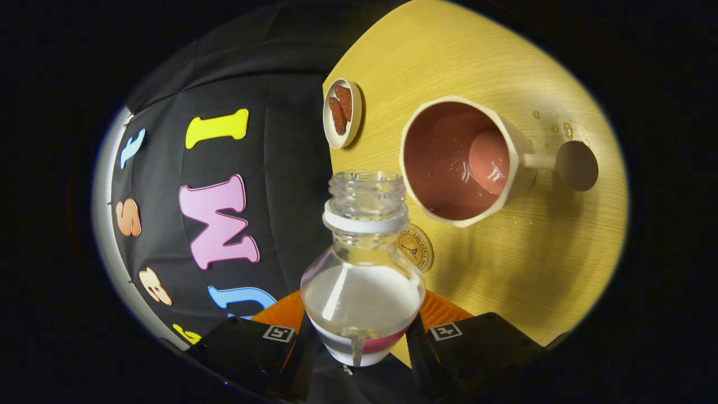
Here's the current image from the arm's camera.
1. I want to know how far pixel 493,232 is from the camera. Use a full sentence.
From the viewpoint of this photo, pixel 493,232 is 171 mm away.
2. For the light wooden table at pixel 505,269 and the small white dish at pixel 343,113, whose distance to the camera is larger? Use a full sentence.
As for the light wooden table at pixel 505,269 and the small white dish at pixel 343,113, the farther away is the small white dish.
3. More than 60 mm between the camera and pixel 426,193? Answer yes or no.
Yes
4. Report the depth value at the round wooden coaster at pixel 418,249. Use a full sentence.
The depth at the round wooden coaster at pixel 418,249 is 285 mm.
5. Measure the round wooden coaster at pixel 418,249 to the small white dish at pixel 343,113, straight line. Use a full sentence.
Going straight from the round wooden coaster at pixel 418,249 to the small white dish at pixel 343,113 covers 396 mm.
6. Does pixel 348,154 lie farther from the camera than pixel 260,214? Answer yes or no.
No
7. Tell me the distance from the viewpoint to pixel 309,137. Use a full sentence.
In camera coordinates, pixel 309,137 has a depth of 658 mm.
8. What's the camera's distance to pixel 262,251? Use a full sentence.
The distance from the camera to pixel 262,251 is 600 mm.
